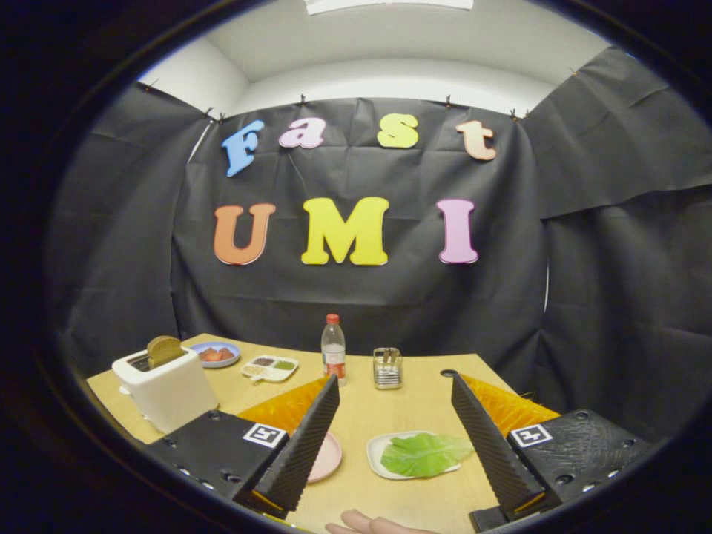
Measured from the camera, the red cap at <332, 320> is 59 centimetres away.
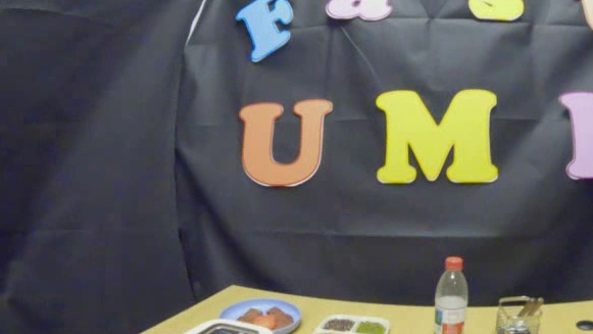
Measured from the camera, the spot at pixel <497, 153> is 82 centimetres away.
